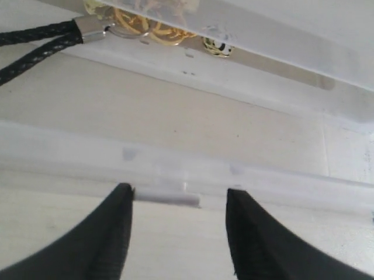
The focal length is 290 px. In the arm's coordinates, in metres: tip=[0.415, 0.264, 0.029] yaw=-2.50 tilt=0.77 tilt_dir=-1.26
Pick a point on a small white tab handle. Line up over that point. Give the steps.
Small white tab handle: pixel (166, 199)
Spot straight below the gripper: (160, 211)
Error right in the image: about 0.004 m
Error up in the image: about 0.007 m
Image right, in the arm's axes = (cos(yaw), sin(yaw)) = (cos(-2.50), sin(-2.50)) = (-0.801, -0.598)
Image up, in the arm's axes = (-sin(yaw), cos(yaw)) = (0.598, -0.801)
Move = error right * image right + error up * image up = 0.004 * (-0.801, -0.598) + 0.007 * (0.598, -0.801) = (0.001, -0.008) m
Goal = tip + move = (0.415, 0.264) + (0.001, -0.008) = (0.416, 0.256) m
Length of the move = sqrt(0.001^2 + (-0.008)^2) = 0.008 m
Already lined up (within 0.02 m)? 0.008 < 0.02, so yes
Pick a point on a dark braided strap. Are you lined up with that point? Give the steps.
Dark braided strap: pixel (45, 51)
Spot straight below the gripper: (160, 211)
Error right in the image: about -0.069 m
Error up in the image: about 0.080 m
Image right, in the arm's axes = (cos(yaw), sin(yaw)) = (cos(-2.50), sin(-2.50)) = (-0.801, -0.598)
Image up, in the arm's axes = (-sin(yaw), cos(yaw)) = (0.598, -0.801)
Move = error right * image right + error up * image up = -0.069 * (-0.801, -0.598) + 0.080 * (0.598, -0.801) = (0.103, -0.023) m
Goal = tip + move = (0.415, 0.264) + (0.103, -0.023) = (0.518, 0.241) m
Length of the move = sqrt(0.103^2 + (-0.023)^2) = 0.106 m
Lined up (within 0.02 m)? 0.106 >= 0.02, so no
